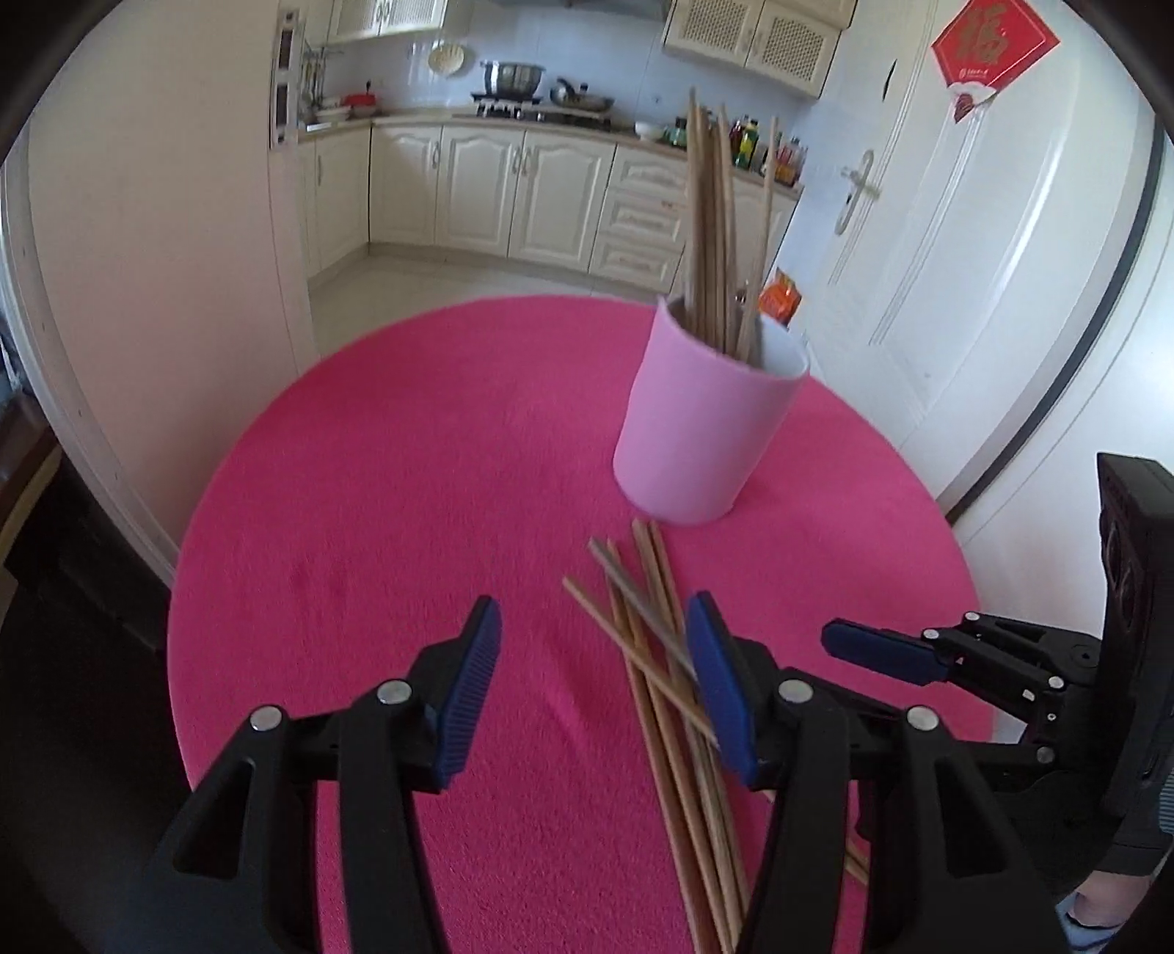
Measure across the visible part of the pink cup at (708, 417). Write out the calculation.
Physical size ≈ 7.8 cm
Edge pixels: (630, 393), (772, 437)
Size in pixels = √((772 − 630)² + (437 − 393)²) = 149 px
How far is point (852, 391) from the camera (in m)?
0.721
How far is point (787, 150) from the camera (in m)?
1.394
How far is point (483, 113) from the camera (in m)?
1.481
